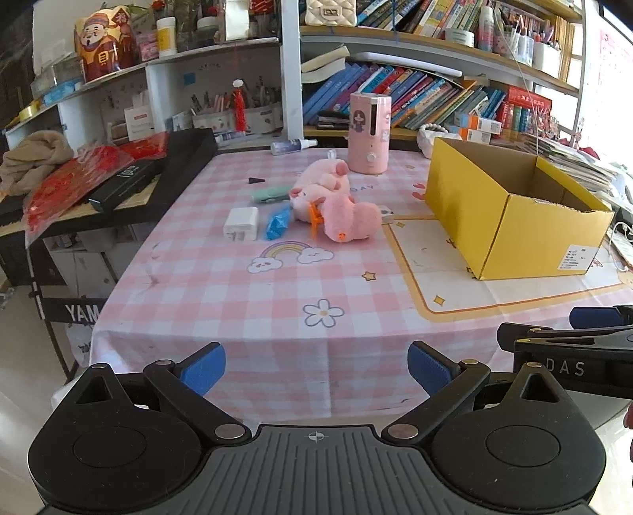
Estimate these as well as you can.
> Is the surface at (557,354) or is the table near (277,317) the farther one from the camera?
The table near (277,317)
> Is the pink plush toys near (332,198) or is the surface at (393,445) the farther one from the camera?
The pink plush toys near (332,198)
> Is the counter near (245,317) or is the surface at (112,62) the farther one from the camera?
The surface at (112,62)
